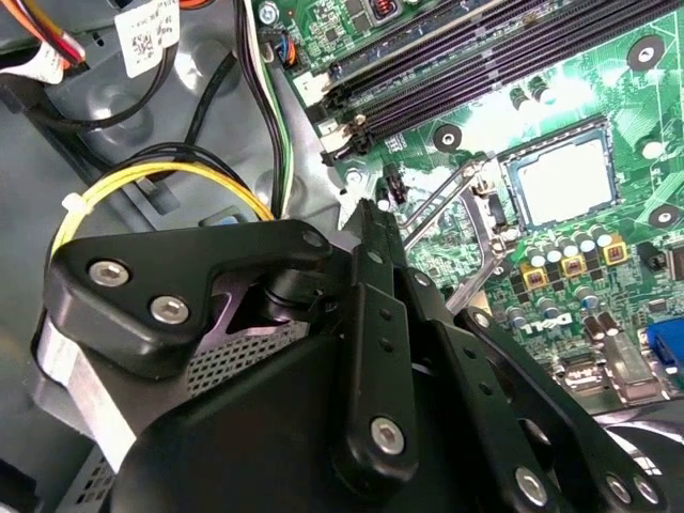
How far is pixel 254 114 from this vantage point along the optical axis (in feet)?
0.623

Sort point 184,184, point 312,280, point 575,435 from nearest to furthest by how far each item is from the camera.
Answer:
point 575,435 → point 312,280 → point 184,184

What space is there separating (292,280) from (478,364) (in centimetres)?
4.9

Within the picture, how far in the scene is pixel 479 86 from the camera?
0.161 m

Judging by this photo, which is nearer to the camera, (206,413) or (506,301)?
(206,413)

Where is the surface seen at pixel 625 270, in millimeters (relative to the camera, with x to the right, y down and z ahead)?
(141, 8, 208)

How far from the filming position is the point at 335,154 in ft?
0.565

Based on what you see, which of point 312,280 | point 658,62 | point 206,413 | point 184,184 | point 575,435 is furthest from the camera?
point 184,184

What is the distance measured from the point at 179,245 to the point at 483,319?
85 mm

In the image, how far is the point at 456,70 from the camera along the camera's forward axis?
15.9cm

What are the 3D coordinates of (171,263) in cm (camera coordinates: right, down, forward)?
(-3.3, 0.2, 8.2)

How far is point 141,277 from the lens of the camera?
0.247 ft

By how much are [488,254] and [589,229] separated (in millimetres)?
47

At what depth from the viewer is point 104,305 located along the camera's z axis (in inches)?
2.62

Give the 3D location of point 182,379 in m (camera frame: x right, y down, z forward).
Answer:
(-0.028, 0.022, 0.075)

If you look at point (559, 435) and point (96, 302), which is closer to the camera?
point (96, 302)

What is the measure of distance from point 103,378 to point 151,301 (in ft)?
0.046

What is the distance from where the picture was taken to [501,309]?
0.228m

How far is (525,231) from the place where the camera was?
7.70 inches

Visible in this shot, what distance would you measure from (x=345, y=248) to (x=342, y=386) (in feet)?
0.199

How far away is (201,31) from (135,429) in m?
0.162

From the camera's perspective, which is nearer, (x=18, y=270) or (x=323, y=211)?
(x=18, y=270)

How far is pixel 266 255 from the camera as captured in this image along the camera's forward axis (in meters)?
0.099
